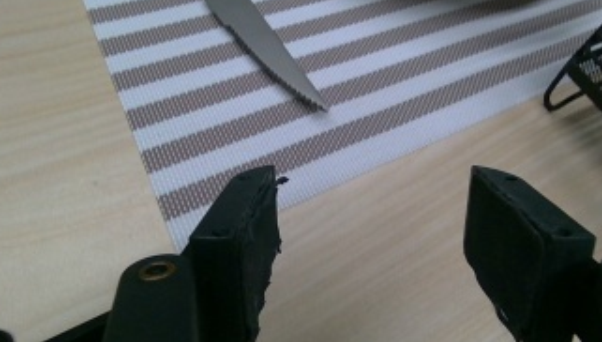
Prompt: Tell me how far it is between the surface at (451, 215) and the knife at (255, 29). Tell me briefly.
Response: Approximately 13.3 cm.

Prompt: How far off is the knife at (255, 29) from whoever took this picture? Answer in a sentence.
Response: The camera is 21.1 cm from the knife at (255, 29).

Prompt: distance from the surface at (70, 175) to the surface at (132, 166)? Tell me briefly.
Response: Approximately 2.3 cm.

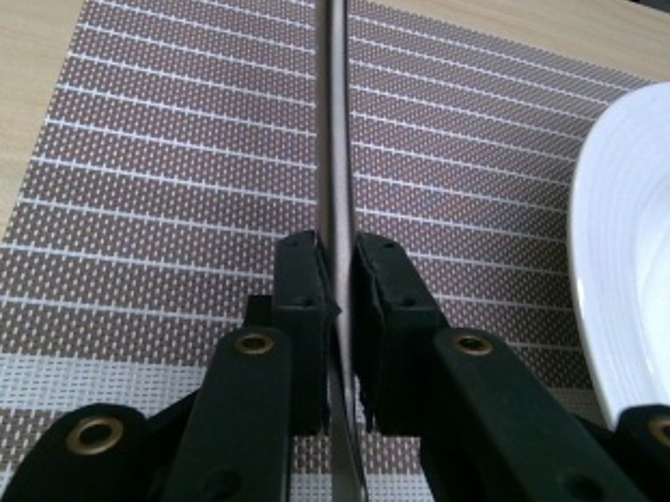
Prompt: Tell me how far it is between the striped placemat at (164, 186) and the white plate at (668, 240). Tell me briefly.
Response: Approximately 16.6 cm.

Prompt: How far off is the striped placemat at (164, 186) from whoever took this picture? Answer in a sentence.
Response: The camera is 12.4 cm from the striped placemat at (164, 186).

Prompt: distance from the surface at (54, 414) to the surface at (63, 138)? Tell me briefly.
Response: Approximately 7.1 cm.

